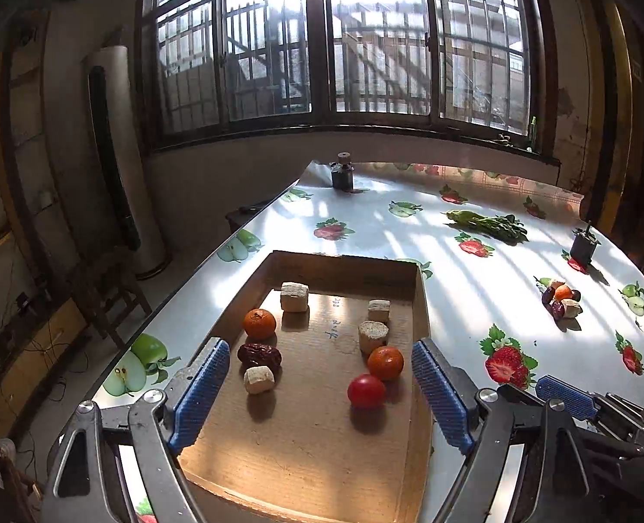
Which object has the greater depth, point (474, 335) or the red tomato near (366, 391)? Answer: Point (474, 335)
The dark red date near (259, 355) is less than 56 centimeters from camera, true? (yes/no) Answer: Yes
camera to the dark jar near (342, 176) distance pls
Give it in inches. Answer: 26.6 inches
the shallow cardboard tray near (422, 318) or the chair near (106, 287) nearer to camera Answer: The shallow cardboard tray
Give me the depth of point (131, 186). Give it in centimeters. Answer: 140.8 centimeters
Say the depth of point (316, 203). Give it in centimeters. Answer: 61.7 centimeters
